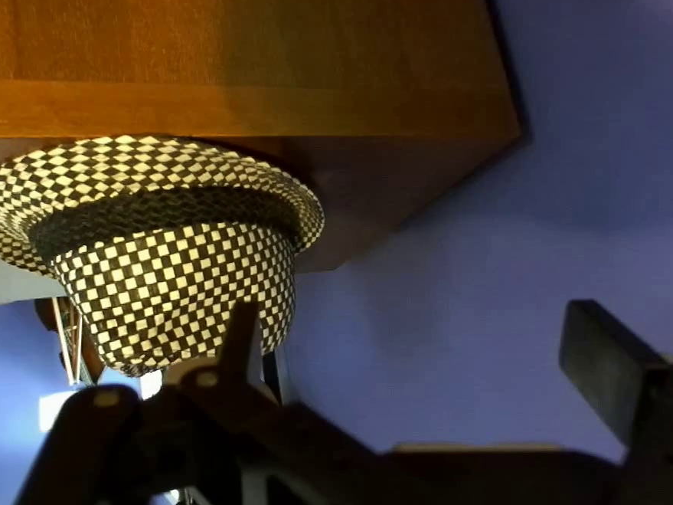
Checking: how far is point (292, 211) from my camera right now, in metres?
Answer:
About 0.429 metres.
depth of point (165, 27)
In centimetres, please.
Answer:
It's roughly 32.5 centimetres from the lens.
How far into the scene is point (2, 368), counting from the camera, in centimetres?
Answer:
About 449.6 centimetres from the camera.
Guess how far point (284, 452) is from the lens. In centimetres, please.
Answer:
The depth is 8.6 centimetres.
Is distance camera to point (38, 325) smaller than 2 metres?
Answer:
No.
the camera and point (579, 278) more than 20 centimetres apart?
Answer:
Yes.
